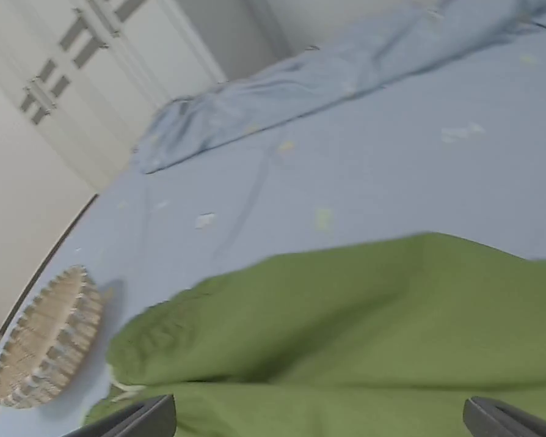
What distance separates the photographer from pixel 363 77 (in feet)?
1.828

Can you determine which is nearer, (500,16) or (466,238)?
(466,238)

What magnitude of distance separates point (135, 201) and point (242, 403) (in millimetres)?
761

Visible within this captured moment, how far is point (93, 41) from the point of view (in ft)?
4.208

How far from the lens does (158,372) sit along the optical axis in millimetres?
253

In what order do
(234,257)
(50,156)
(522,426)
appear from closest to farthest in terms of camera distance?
(522,426) < (234,257) < (50,156)

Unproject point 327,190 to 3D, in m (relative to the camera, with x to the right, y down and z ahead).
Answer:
(0.069, -0.037, 0.404)

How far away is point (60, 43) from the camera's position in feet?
4.393

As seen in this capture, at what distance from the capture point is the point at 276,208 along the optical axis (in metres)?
0.434

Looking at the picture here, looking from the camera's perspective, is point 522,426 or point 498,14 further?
point 498,14

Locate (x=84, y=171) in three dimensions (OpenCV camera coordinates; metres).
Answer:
(-1.318, -0.342, 2.078)

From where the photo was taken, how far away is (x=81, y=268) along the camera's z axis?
0.535 m

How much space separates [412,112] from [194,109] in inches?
29.95

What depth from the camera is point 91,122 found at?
5.545ft

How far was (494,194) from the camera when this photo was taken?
0.841 feet

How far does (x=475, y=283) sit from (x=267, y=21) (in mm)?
1693

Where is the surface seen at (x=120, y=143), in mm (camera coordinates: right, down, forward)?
(-888, -437, 1763)

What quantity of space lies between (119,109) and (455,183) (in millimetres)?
1693

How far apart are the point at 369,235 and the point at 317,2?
1473 millimetres

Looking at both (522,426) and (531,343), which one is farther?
(531,343)

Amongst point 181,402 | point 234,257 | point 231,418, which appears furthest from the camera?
point 234,257

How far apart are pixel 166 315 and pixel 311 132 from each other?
38.4 cm

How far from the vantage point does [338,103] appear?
1.926 ft
